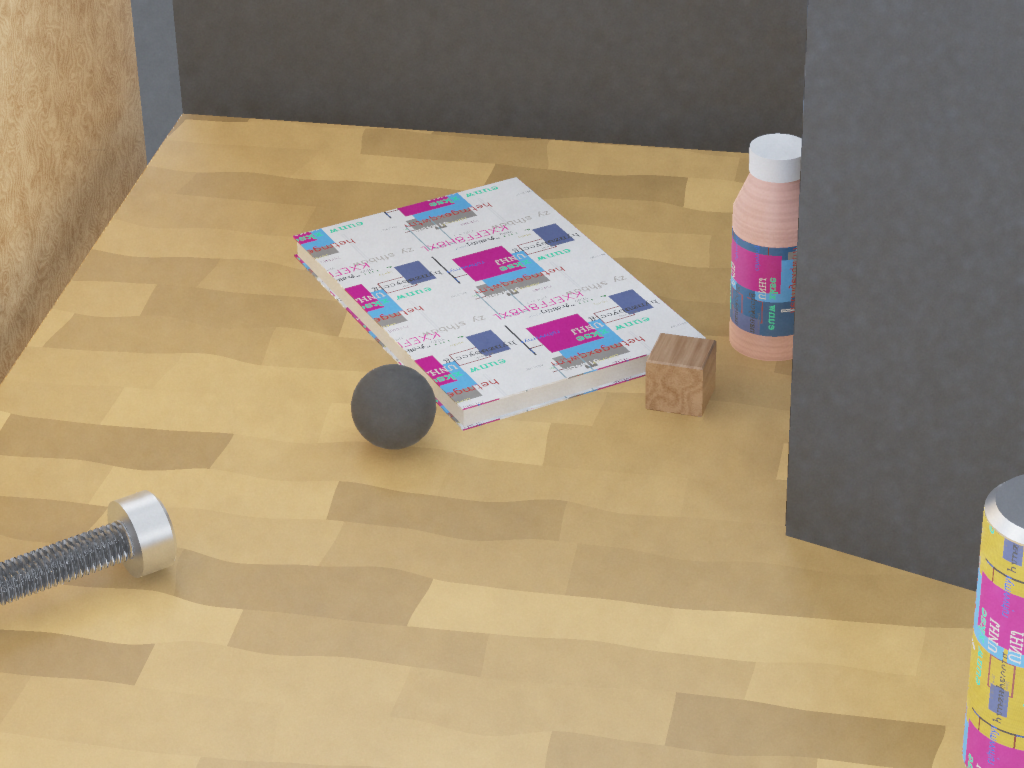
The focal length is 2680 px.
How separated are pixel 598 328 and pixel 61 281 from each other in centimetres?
35.1

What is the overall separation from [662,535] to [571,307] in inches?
7.86

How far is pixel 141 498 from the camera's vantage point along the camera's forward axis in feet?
4.09

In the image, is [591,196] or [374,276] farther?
[591,196]

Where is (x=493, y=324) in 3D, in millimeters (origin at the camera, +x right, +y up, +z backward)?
(-10, 32, -1425)

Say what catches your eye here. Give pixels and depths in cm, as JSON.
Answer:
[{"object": "bolt", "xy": [117, 542], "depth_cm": 124.2}, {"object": "block", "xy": [680, 374], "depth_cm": 135.7}]

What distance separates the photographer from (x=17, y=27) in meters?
1.47

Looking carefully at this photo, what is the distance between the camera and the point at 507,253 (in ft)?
4.89

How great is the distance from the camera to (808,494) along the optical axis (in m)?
1.26

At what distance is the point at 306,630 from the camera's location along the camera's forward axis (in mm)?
1221

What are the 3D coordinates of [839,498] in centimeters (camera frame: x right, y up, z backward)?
(15.3, -5.3, -125.1)

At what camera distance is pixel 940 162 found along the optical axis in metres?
1.14

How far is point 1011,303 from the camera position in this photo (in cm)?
115.3

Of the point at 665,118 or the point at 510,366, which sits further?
the point at 665,118

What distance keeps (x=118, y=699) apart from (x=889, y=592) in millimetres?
355

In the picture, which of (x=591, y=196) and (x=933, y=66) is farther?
(x=591, y=196)

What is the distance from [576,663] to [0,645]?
0.26 m

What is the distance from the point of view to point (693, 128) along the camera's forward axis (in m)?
1.66
